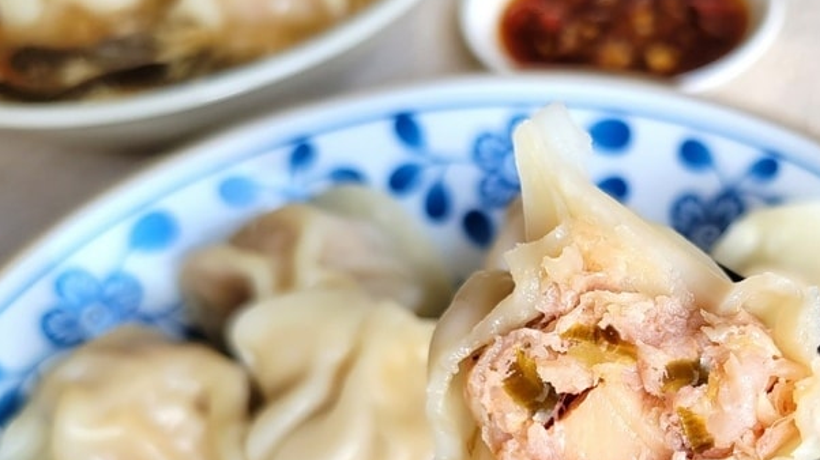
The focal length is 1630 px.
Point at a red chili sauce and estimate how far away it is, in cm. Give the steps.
Position in the image: (624, 17)
Opposite edges: (501, 22), (747, 14)
Span in pixels = sqrt((747 - 501)**2 + (22 - 14)**2) = 246 px
Actual span ~ 6.9 cm
Depth = focal length * actual span / span in pixels = 1630 * 6.9 / 246 = 45.7 cm
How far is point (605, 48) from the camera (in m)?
0.450
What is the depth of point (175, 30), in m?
0.427
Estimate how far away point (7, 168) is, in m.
0.430
